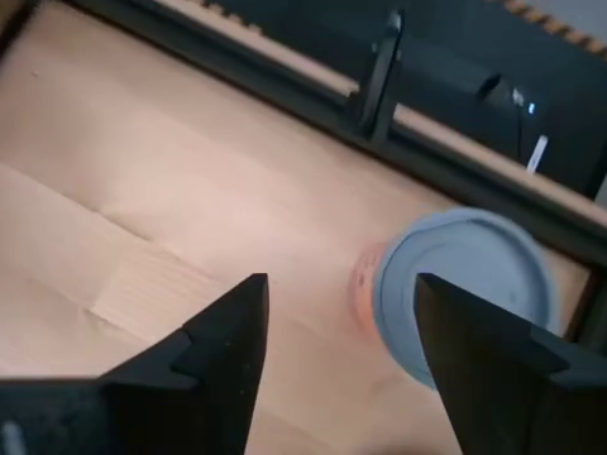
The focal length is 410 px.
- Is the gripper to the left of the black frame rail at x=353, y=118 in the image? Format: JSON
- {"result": true}
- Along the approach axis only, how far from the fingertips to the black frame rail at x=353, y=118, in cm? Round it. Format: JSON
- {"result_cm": 12}
